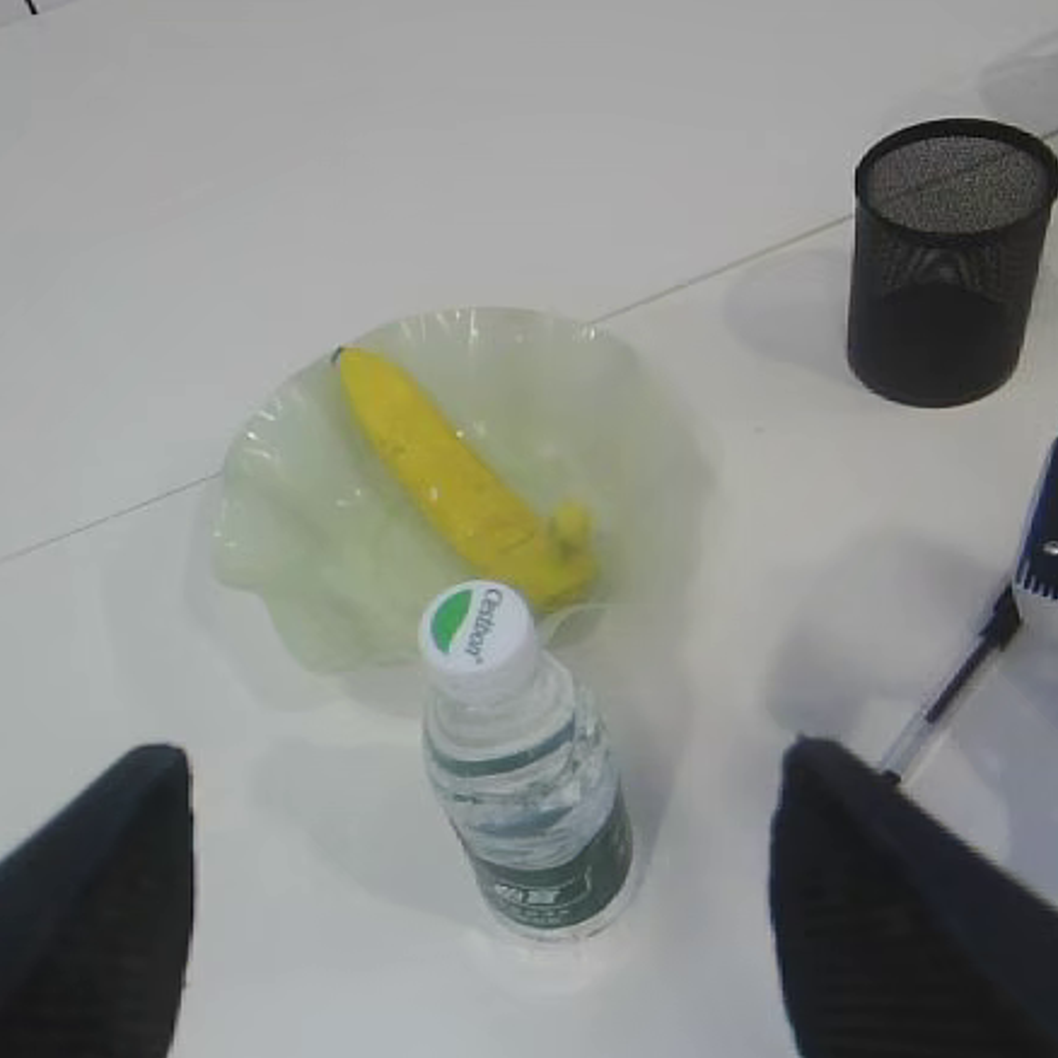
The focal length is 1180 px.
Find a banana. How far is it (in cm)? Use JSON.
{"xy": [535, 554], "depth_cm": 48.9}
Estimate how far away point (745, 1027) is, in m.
0.415
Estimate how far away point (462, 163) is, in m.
0.772
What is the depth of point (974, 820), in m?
0.444
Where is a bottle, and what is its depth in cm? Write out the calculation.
Position in the image: (518, 759)
Opposite edges: (437, 791), (603, 731)
Span in pixels = sqrt((603 - 437)^2 + (791 - 731)^2) = 177 px
Physical span: about 5.4 cm
Depth = focal length * physical span / span in pixels = 1180 * 5.4 / 177 = 36.0 cm
